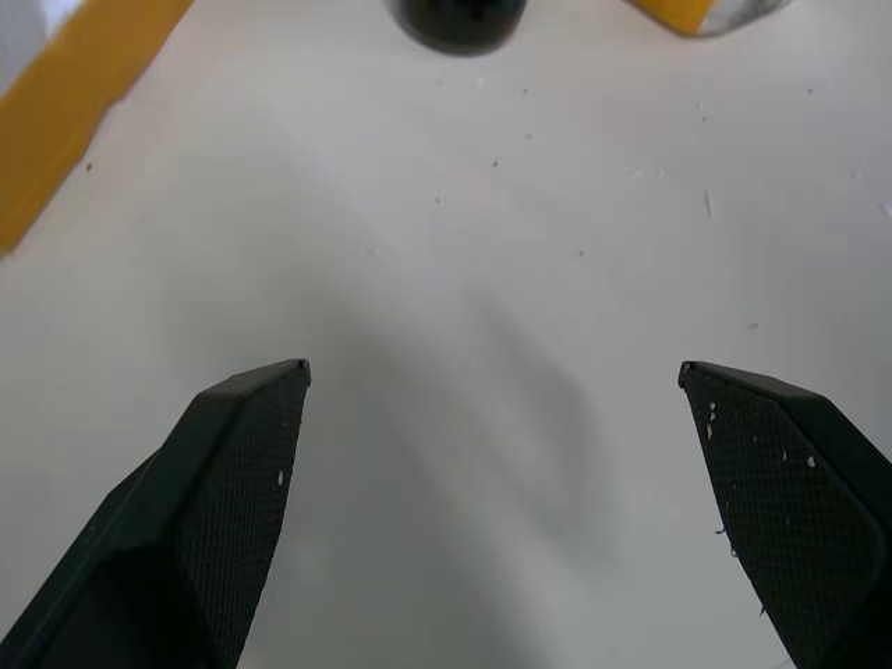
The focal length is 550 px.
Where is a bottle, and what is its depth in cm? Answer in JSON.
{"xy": [460, 27], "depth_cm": 21.8}
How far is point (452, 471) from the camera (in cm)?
15.3
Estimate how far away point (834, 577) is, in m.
0.06
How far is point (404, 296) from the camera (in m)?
0.17
